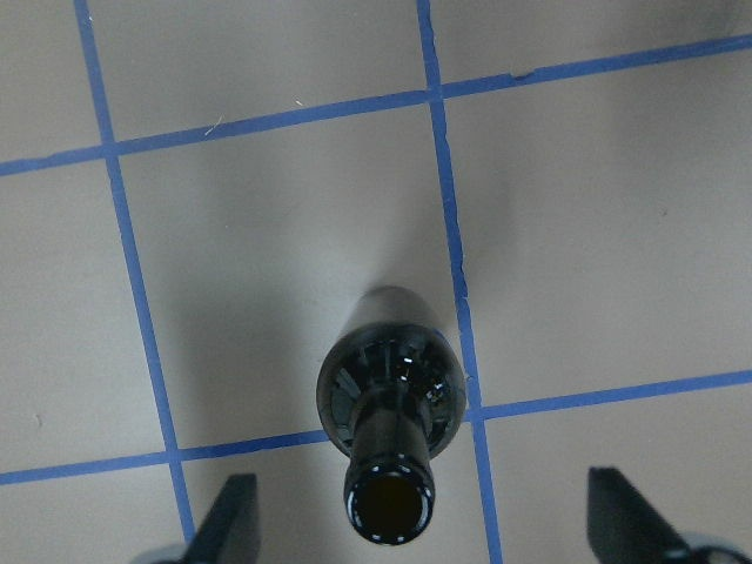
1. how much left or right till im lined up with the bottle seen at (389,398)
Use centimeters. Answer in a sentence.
The lateral offset of the bottle seen at (389,398) from the gripper fingertips is 0.8 cm left.
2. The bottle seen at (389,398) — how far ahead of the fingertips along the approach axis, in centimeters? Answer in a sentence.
The forward distance from the fingertips along the gripper's pointing direction to the bottle seen at (389,398) is 6.5 cm.
